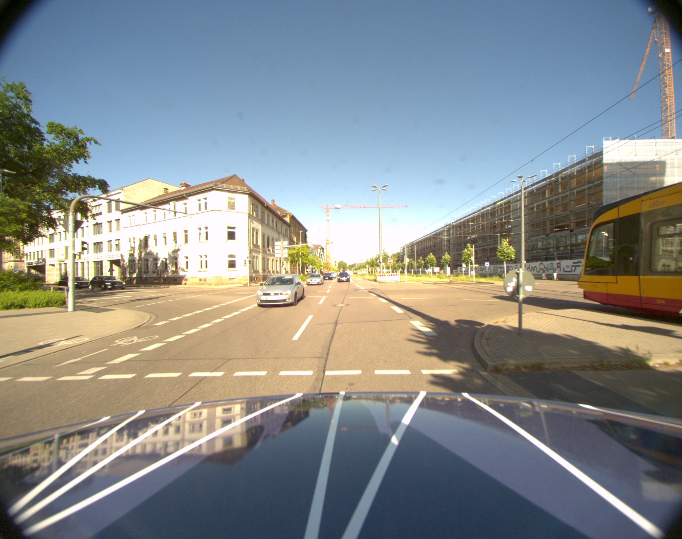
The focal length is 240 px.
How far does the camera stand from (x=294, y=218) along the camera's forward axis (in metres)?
57.9

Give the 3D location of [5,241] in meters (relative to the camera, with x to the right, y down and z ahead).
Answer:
(-16.80, -1.54, 11.95)

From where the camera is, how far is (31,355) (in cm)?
543

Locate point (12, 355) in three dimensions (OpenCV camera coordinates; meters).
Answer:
(-7.42, 1.88, 5.38)

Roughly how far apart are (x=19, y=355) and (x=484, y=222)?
85.3m

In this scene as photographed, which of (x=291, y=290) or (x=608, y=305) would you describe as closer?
(x=608, y=305)

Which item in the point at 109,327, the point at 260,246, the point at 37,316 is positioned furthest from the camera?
the point at 260,246

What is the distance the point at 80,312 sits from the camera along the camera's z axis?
10741 mm

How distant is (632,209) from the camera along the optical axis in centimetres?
616

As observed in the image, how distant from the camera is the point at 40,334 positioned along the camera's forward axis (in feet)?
23.3

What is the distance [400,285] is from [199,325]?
68.3 ft

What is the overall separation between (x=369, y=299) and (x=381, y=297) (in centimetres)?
126

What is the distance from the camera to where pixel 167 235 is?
113ft

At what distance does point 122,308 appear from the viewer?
11837 millimetres

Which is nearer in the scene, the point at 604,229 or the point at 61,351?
the point at 61,351

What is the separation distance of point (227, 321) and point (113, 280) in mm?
24032

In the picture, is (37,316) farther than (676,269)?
Yes

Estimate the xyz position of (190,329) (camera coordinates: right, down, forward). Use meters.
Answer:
(-4.82, 1.80, 7.59)

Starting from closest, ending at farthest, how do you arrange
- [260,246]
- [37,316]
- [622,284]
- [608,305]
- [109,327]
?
[622,284] < [608,305] < [109,327] < [37,316] < [260,246]

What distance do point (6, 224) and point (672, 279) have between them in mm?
26582

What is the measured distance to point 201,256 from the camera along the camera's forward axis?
103ft

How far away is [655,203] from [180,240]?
40610mm

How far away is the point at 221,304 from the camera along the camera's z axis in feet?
41.7
